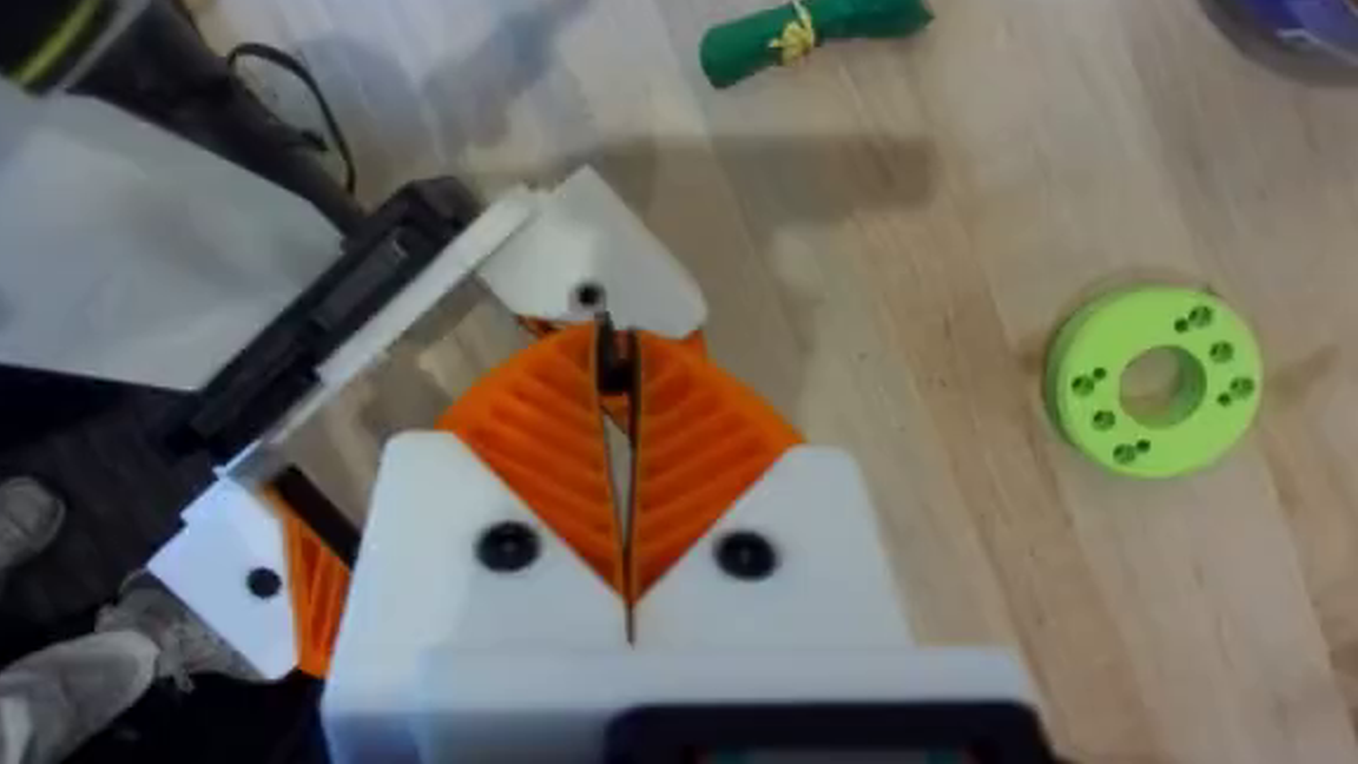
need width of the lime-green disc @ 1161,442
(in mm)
92 mm.

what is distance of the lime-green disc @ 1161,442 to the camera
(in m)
0.390 m.

